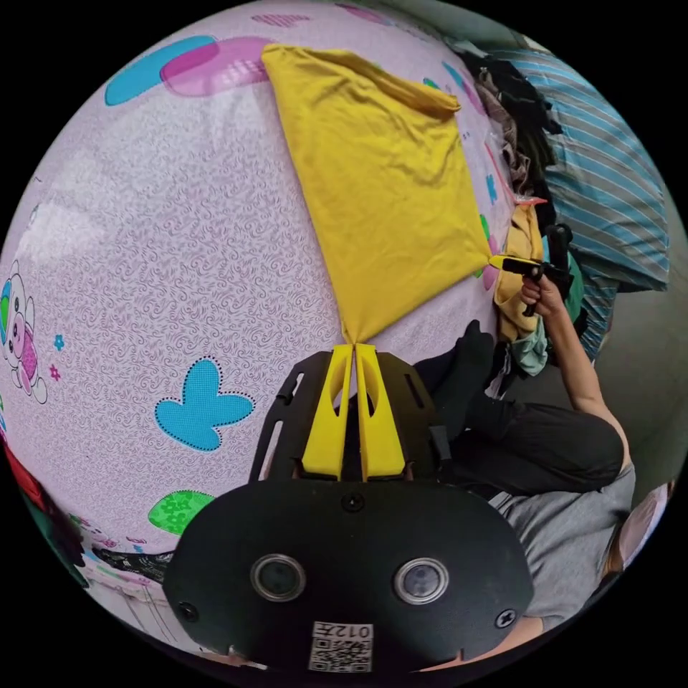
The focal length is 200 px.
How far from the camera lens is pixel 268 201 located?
14.3 cm

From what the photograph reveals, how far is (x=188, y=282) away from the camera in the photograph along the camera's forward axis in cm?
13.1

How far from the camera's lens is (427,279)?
0.269 metres

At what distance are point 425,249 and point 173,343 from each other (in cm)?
31.7

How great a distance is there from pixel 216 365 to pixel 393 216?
25.6 centimetres

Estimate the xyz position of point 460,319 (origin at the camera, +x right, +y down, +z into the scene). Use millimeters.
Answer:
(250, -66, 396)

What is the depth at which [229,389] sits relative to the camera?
0.180m

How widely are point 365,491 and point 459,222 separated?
39.2 cm

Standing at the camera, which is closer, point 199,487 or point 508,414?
point 199,487

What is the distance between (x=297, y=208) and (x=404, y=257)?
145 millimetres

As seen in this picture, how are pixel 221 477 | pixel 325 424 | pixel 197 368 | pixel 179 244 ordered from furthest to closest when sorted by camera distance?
pixel 221 477 → pixel 197 368 → pixel 179 244 → pixel 325 424

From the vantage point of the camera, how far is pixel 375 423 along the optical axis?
3.01 inches

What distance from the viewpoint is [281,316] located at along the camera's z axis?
0.620 ft

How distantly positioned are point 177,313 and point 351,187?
0.204m

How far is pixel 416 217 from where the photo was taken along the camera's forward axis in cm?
22.9

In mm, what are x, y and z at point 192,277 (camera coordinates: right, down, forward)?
(-127, -59, 132)

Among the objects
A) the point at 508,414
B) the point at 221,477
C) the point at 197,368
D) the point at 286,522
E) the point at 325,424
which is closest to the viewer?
the point at 286,522

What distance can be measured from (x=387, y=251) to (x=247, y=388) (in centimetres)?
22.0

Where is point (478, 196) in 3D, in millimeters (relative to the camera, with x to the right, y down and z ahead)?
(302, -349, 318)

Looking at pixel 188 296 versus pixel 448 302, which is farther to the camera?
pixel 448 302

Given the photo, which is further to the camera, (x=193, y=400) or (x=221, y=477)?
(x=221, y=477)

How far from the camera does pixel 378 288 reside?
0.753 ft

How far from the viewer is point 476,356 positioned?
35.0cm
